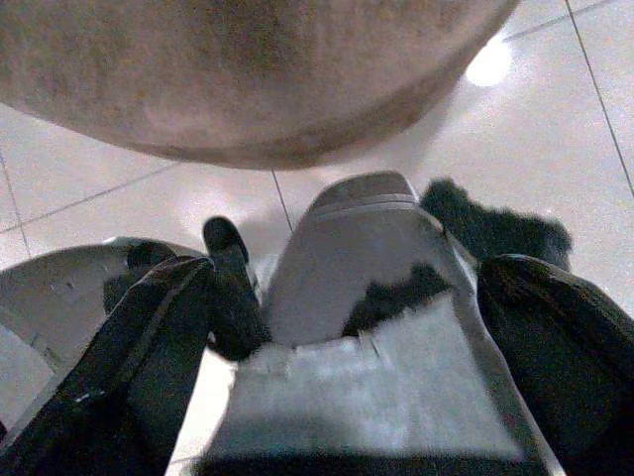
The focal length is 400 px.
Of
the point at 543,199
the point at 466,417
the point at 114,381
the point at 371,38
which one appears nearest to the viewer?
the point at 114,381

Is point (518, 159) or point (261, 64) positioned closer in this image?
point (261, 64)

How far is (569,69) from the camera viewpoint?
63.0 centimetres

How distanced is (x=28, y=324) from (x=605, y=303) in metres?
0.25

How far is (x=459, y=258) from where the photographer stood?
4.63 inches

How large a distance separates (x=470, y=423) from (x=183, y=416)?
2.43 inches

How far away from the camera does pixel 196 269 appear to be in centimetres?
9.2

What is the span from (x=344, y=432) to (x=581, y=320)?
5.2 centimetres

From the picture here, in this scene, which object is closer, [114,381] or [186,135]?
[114,381]

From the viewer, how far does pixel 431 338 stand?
0.331ft

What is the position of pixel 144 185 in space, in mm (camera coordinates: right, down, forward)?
(-321, -95, 746)

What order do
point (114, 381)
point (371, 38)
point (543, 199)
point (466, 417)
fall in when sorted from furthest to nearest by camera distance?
point (543, 199)
point (371, 38)
point (466, 417)
point (114, 381)

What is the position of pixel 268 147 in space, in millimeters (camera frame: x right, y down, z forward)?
(-47, -91, 404)

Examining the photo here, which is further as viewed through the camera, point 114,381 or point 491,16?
point 491,16

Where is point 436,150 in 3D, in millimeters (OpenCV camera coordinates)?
(202, -144, 662)

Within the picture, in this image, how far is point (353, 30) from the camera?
33.6 centimetres

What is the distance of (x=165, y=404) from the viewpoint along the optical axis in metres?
0.07

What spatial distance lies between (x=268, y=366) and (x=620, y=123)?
2.434 ft

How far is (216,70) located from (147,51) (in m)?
0.07

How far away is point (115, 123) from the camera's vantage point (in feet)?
1.27

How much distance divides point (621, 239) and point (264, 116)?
23.53 inches

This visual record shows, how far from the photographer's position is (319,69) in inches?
13.66

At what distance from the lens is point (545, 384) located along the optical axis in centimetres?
7.9
